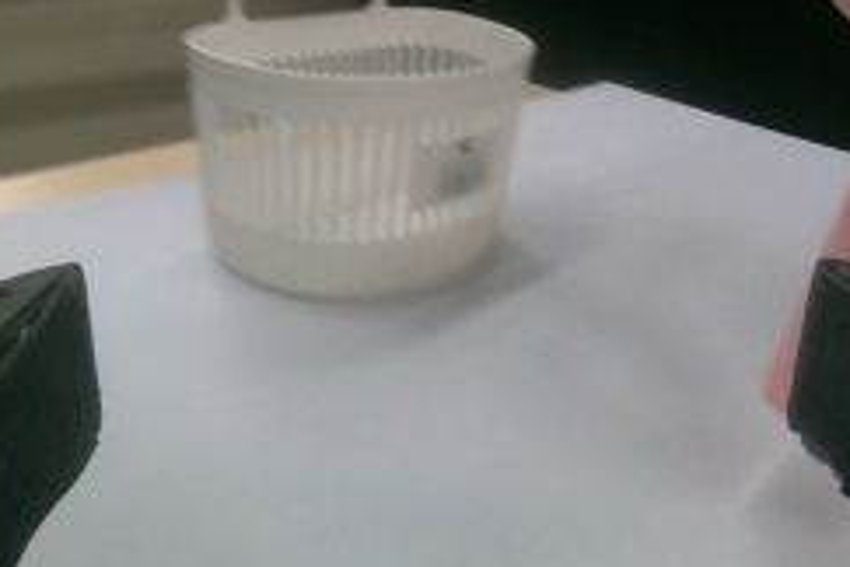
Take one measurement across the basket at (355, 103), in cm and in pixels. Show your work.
Physical size ≈ 13.9 cm
Edges: (190, 71), (512, 135)
Apparent size = √((512 - 190)² + (135 - 71)²) = 328 px
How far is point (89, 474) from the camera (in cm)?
23.3
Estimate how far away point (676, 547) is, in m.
0.22
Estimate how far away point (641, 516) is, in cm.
23.0
